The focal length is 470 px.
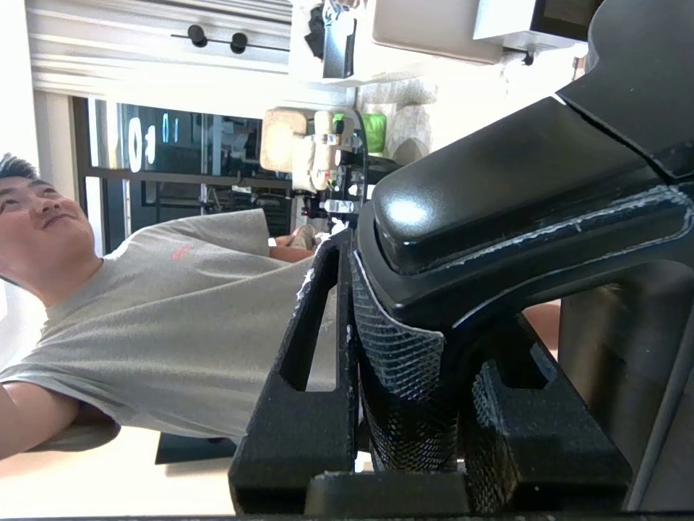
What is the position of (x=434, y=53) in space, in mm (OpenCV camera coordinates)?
(312, -736, 1673)

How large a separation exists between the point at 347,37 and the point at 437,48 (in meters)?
1.28

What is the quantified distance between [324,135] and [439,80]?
0.94 meters

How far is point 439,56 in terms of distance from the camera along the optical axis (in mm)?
1685

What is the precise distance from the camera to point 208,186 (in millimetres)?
4600

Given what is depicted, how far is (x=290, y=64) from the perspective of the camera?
375.0 centimetres

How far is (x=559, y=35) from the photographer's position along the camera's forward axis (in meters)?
1.40

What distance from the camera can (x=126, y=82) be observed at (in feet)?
12.29

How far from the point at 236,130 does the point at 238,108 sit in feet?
1.67

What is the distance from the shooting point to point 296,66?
12.037 ft

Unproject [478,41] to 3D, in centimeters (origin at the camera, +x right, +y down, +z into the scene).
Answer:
(47.2, -78.6, 168.2)

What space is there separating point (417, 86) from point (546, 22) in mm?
1492

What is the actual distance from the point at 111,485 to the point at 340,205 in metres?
1.91

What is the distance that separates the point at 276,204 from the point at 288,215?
172mm

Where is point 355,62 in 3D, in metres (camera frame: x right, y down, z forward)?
(0.049, -1.124, 2.679)

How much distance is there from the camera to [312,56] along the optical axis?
348.7cm

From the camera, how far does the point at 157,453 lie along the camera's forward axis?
2.72 m

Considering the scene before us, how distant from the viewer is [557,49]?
1.64 metres
